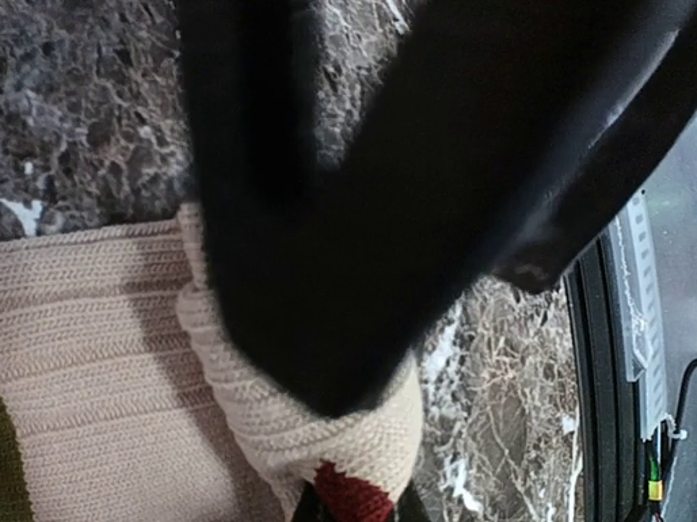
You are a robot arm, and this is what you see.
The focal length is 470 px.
which one is more distant the surface at 433,396 or the surface at 26,402
Answer:
surface at 433,396
How far away from the viewer does the surface at 50,160 sit? Use mm.
Answer:
76
how far apart the surface at 372,282 and the surface at 433,396
Use mm.
Answer:
112
What's nearer the camera in this picture, the surface at 372,282 or the surface at 42,437?
Answer:
surface at 372,282
The surface at 42,437 is how far from the surface at 50,160? Use mm.
Answer:
52
I'd like the distance from the camera to the surface at 120,450. Use mm.
Answer:
76
